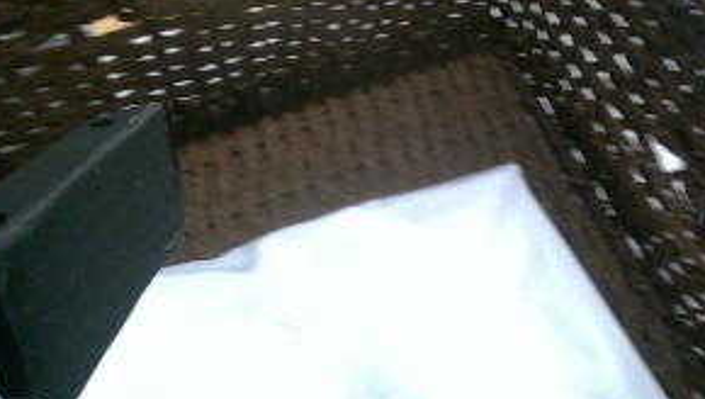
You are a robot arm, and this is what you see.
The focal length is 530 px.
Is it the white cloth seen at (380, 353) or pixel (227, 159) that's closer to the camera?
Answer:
The white cloth seen at (380, 353) is closer to the camera.
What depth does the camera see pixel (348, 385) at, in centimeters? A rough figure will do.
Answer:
Estimated at 20 centimeters.
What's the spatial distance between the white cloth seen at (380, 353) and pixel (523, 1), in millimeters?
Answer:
180 millimeters or so.
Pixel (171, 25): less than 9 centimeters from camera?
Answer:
Nope
